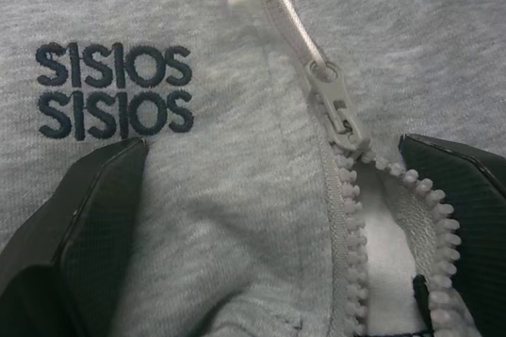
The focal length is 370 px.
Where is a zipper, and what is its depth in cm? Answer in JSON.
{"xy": [346, 138], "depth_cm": 9.5}
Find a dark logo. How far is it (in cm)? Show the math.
Position in the image: (111, 66)
Opposite edges: (113, 45), (116, 132)
Span in the image = sqrt((116 - 113)^2 + (132 - 45)^2) = 87 px
Real span ≈ 2.5 cm
Depth = focal length * real span / span in the image = 370 * 2.5 / 87 = 10.6 cm
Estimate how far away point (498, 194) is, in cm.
6.9
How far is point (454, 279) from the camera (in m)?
0.081
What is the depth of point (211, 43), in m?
0.112
